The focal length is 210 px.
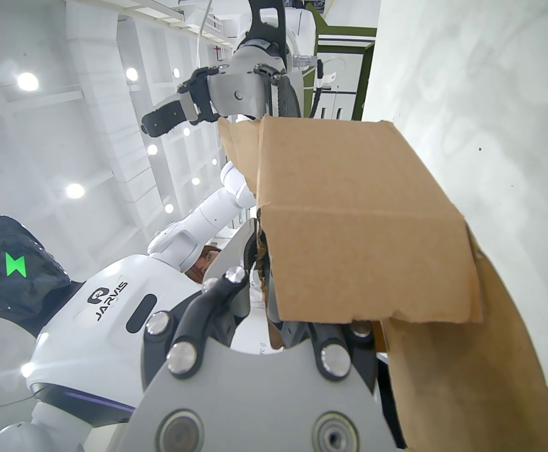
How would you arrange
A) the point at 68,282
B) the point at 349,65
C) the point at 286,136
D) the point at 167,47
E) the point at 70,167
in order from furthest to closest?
the point at 167,47
the point at 70,167
the point at 349,65
the point at 68,282
the point at 286,136

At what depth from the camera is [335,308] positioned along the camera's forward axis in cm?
6.3

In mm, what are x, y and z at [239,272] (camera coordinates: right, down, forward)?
(-14, 24, 85)

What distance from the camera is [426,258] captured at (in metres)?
0.063

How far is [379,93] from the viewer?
0.426 metres

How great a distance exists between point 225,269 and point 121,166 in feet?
15.563

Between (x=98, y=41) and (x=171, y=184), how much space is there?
2834mm

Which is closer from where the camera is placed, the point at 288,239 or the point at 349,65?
the point at 288,239

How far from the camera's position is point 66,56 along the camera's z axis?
283.9 centimetres

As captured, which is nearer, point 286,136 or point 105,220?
point 286,136

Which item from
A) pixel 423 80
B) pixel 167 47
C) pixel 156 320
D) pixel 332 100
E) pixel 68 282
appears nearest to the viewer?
pixel 156 320

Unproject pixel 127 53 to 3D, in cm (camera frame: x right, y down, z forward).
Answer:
(-282.3, -314.8, 364.0)

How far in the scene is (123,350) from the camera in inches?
11.30

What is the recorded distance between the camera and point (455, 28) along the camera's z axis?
0.210m

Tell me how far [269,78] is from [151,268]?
41.4cm

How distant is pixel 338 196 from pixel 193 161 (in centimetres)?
615.8

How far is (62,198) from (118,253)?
1.381 metres

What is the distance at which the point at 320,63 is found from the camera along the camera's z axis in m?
0.223

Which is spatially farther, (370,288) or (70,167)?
(70,167)

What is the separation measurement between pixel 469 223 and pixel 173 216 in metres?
5.582

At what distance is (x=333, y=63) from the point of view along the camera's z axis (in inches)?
31.47

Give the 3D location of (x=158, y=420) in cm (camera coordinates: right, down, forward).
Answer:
(-2.7, 4.8, 4.3)

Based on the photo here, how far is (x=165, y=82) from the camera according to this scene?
4.289m
